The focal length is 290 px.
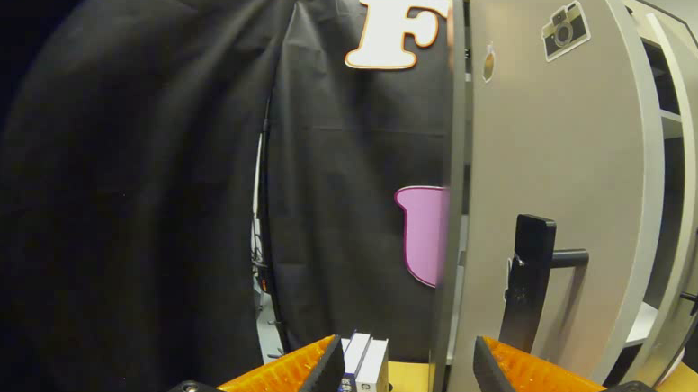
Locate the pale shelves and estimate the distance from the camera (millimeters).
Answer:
[640, 325], 265 millimeters

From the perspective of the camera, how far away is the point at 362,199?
687 mm

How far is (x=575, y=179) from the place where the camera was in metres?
0.131

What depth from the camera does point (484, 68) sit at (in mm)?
266

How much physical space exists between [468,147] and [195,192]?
1.665ft

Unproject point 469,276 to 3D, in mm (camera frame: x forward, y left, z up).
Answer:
(293, -135, -104)

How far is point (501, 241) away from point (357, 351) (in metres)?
0.399

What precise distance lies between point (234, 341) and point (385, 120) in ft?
2.332

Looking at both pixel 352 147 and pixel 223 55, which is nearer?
pixel 223 55

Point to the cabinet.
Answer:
(688, 185)

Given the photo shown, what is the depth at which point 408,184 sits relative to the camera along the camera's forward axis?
2.154ft

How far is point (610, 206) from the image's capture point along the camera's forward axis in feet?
0.328

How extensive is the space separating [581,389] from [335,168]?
0.664m

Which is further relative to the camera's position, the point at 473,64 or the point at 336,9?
the point at 336,9

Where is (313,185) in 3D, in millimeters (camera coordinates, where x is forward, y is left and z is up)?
(694, 87, 29)

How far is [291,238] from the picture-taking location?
2.244 ft

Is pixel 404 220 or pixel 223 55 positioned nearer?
pixel 223 55

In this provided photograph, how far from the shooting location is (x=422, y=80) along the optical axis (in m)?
0.617

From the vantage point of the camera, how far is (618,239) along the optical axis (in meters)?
0.092
